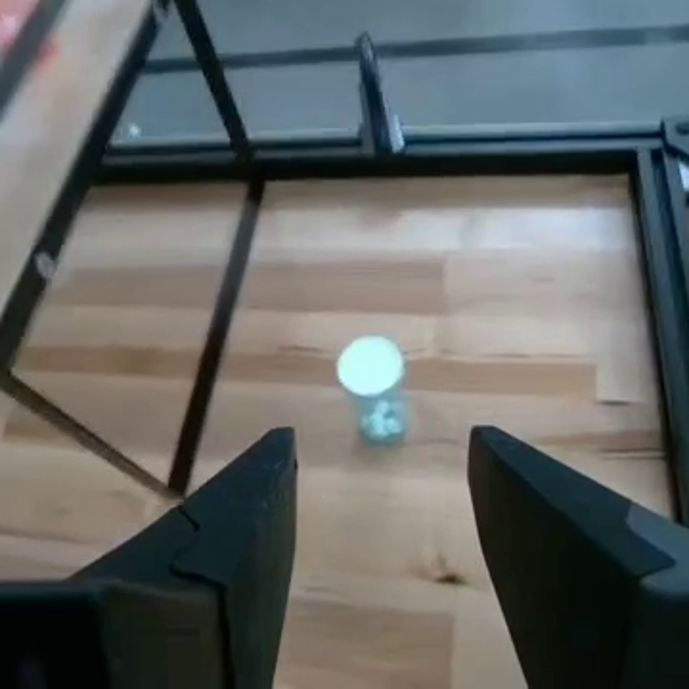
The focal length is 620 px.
Ignore everything else; how wide is the white cap?
Answer:
~2.6 centimeters
Depth reading at the white cap?
Answer:
~25.2 centimeters
